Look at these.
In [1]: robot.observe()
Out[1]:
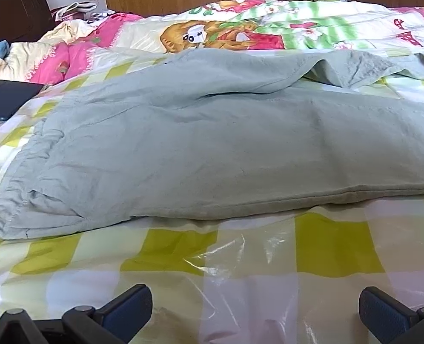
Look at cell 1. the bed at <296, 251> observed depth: 18.5 centimeters.
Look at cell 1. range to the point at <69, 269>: 20.2 centimeters.
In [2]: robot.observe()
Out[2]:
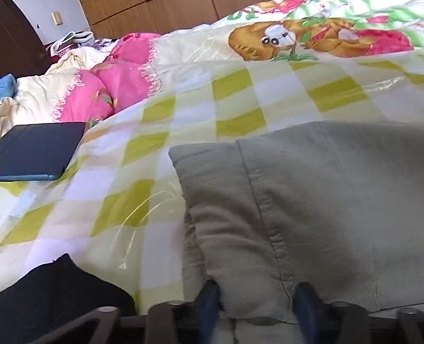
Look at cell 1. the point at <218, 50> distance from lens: 49.1 centimeters.
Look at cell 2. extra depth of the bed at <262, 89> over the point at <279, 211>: 23.5 centimeters.
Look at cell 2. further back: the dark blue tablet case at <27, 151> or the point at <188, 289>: The dark blue tablet case at <27, 151>.
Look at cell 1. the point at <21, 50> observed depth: 82.1 centimeters.
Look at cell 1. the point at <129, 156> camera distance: 32.3 centimeters.
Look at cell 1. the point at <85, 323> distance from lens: 8.2 centimeters.
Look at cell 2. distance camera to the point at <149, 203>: 25.0 centimeters.
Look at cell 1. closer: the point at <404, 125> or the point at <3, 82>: The point at <404, 125>.
